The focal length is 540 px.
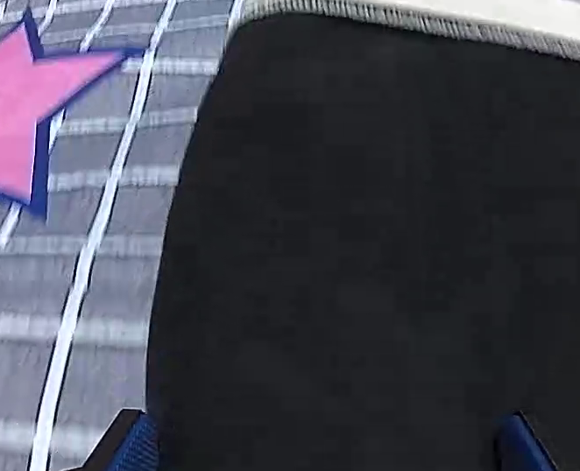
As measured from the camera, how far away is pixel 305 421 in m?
0.110

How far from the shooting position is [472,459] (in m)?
0.102

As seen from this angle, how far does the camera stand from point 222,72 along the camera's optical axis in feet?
0.617

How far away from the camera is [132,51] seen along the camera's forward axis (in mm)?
285

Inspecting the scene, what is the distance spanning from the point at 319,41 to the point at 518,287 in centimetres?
11.0

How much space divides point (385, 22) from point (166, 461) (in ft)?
0.535

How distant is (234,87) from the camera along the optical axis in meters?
0.179

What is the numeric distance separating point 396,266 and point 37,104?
0.717 ft

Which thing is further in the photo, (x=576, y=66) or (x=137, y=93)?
(x=137, y=93)

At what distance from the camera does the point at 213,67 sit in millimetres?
270

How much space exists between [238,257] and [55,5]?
11.67 inches

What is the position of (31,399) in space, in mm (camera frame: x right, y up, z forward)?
(-83, -50, 152)

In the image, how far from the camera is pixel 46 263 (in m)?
0.190

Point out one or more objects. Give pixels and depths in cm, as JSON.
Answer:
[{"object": "black pants", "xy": [514, 238], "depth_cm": 13.8}]

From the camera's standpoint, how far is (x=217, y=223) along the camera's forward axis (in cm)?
14.6

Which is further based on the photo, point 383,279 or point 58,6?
point 58,6

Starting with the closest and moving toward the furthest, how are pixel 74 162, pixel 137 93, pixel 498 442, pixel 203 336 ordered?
pixel 498 442 < pixel 203 336 < pixel 74 162 < pixel 137 93

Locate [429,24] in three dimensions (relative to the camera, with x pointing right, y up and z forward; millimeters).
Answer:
(51, 80, 187)
